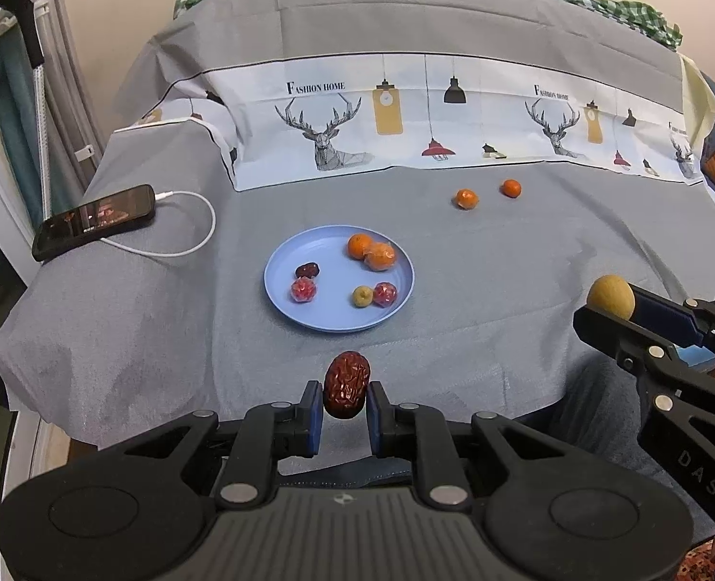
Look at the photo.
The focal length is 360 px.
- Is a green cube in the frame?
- No.
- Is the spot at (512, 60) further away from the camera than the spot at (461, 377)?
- Yes.
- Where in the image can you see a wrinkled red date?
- (347, 384)
